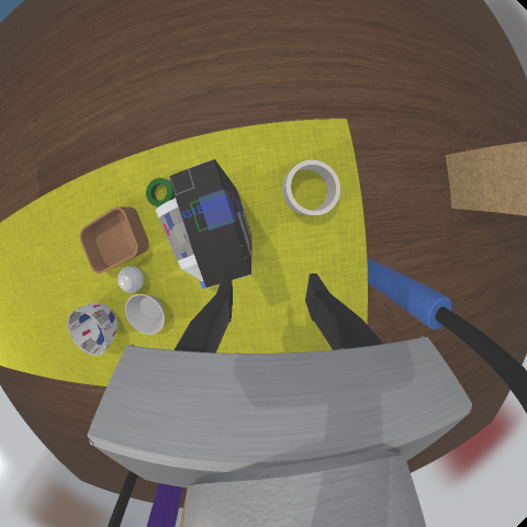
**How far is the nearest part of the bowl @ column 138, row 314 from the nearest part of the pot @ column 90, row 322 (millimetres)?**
46 mm

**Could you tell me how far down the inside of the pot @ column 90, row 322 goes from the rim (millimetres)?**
71 mm

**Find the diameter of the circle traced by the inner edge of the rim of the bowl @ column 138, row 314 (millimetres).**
83 mm

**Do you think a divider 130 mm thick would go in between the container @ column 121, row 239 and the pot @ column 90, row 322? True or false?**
false

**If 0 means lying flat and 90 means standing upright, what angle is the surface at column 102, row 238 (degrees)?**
1 deg

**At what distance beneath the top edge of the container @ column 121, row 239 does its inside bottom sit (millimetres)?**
43 mm

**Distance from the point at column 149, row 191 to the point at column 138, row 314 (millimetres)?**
250 mm

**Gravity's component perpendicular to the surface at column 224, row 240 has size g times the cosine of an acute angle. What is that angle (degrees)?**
0 deg

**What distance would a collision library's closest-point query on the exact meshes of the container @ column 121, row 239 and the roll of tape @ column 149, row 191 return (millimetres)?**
39 mm

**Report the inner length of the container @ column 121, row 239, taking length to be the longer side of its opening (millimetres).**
114 mm

